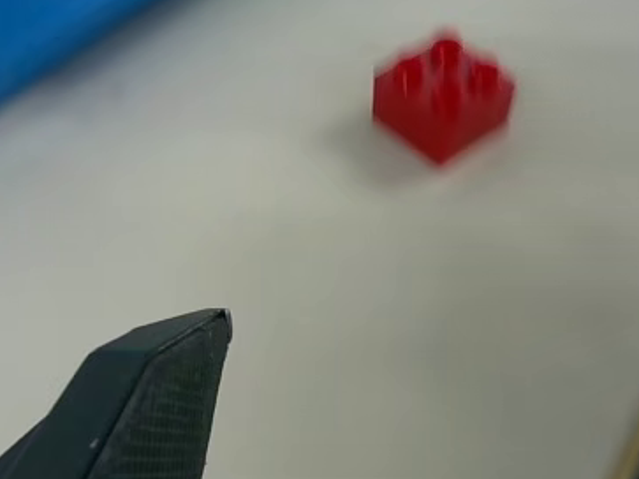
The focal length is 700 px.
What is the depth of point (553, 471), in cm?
14.9
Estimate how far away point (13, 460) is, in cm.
6.3
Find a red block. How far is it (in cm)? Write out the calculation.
Position in the image: (444, 95)
Edge pixels: (391, 129), (495, 63)
Size in pixels = sqrt((495 - 391)^2 + (129 - 63)^2) = 123 px
Physical size: about 3.8 cm
Depth = focal length * physical size / size in pixels = 700 * 3.8 / 123 = 21.6 cm
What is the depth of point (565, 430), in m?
0.15
